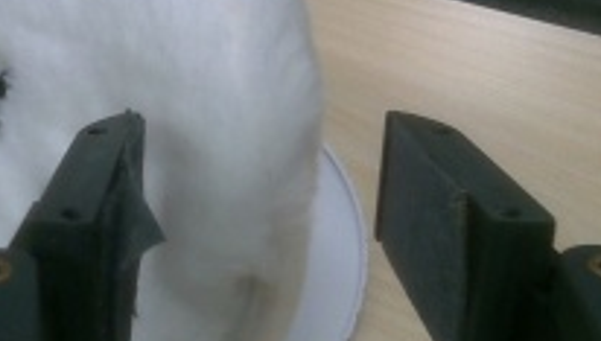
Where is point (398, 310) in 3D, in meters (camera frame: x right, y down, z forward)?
(0.035, 0.052, 0.253)

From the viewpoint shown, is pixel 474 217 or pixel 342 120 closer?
pixel 474 217

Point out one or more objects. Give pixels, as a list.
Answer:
- fluffy white plush toy (86,106)

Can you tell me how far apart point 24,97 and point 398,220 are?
0.085m

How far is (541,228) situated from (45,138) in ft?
0.331

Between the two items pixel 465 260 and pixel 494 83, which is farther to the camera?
pixel 494 83

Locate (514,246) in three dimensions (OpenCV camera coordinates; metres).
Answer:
(0.024, 0.008, 0.077)

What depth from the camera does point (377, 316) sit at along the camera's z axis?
251 mm

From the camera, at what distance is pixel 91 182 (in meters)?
0.078

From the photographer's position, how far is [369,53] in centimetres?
32.6

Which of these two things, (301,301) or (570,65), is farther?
(570,65)

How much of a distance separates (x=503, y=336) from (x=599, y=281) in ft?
0.048

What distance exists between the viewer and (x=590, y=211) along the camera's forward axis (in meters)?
0.277

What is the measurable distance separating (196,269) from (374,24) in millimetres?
226

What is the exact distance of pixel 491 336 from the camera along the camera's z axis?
0.267 ft

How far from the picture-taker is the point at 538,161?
0.290 m

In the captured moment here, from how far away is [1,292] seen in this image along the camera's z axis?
0.061 metres

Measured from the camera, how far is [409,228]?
0.097 metres
